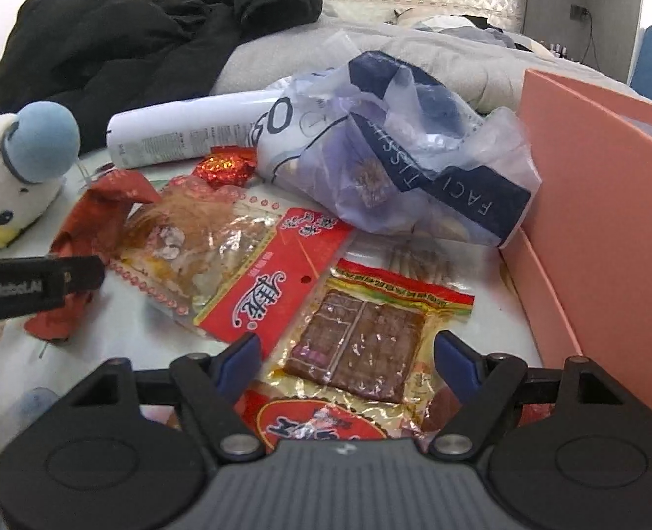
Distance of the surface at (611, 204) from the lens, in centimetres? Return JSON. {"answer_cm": 10.2}
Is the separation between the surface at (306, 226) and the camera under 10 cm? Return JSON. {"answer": false}
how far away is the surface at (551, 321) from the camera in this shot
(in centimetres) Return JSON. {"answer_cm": 14.5}
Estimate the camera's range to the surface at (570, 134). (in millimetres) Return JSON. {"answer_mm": 128}
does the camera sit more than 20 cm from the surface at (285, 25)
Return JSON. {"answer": true}
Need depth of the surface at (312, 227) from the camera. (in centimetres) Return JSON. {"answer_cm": 22.8}
